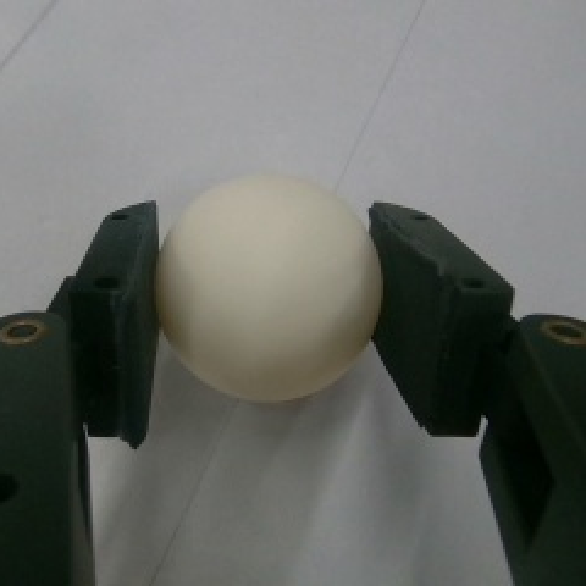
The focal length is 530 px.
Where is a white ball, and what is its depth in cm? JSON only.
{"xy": [269, 286], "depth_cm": 7.2}
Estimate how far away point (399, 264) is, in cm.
8.5
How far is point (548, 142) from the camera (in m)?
0.139
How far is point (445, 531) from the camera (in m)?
0.106
